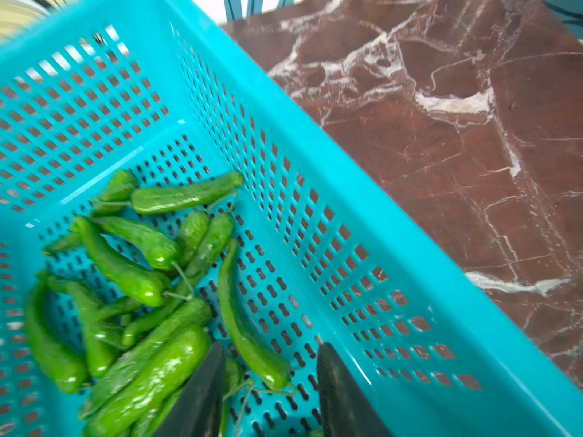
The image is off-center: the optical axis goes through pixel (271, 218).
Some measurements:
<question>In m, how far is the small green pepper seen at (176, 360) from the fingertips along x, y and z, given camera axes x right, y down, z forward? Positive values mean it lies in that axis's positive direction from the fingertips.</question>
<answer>(-0.058, 0.034, 0.058)</answer>
